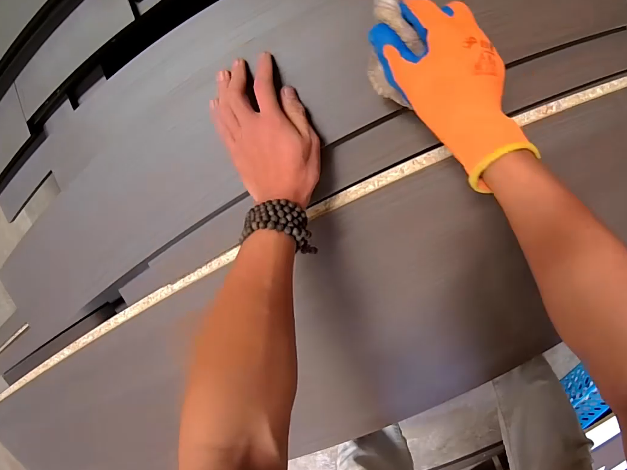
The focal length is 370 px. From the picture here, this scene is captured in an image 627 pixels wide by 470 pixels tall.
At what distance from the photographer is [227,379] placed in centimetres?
24.7

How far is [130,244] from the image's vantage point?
0.48 metres

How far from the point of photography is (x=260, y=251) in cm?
33.4

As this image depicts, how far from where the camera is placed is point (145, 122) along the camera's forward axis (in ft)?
1.42

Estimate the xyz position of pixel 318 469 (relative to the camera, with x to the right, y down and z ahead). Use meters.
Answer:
(-0.018, 0.738, 1.010)

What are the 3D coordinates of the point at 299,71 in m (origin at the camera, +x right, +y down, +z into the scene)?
(-0.023, -0.189, 0.401)

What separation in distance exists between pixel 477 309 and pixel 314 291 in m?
0.25

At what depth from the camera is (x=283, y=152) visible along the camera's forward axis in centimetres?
37.2

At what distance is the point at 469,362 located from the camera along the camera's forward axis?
0.56m

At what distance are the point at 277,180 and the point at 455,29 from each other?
22.6 cm

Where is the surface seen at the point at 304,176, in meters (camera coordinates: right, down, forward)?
(-0.011, -0.062, 0.390)

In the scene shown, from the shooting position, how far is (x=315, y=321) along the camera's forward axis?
1.708ft

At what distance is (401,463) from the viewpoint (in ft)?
1.90

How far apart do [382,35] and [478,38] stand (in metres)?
0.09

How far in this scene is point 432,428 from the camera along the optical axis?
0.95m
